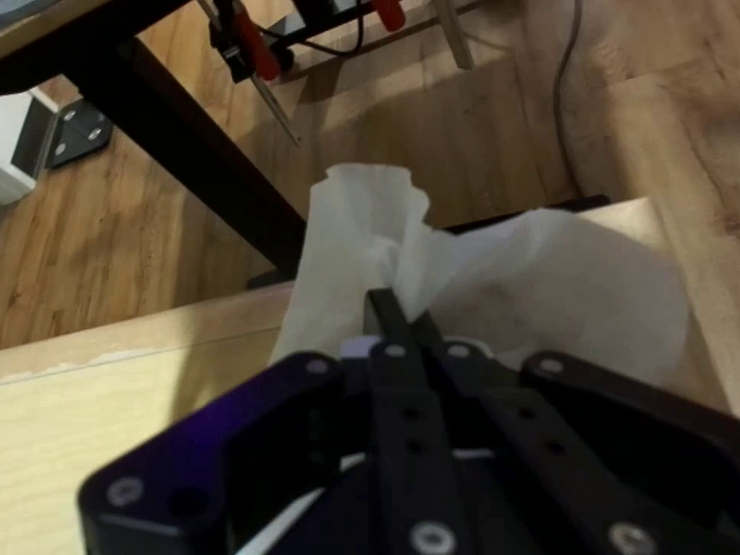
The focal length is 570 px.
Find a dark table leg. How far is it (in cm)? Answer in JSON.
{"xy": [124, 79], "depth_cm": 61.6}
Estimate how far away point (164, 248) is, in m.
1.450
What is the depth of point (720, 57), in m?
0.977
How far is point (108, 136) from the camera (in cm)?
181.2
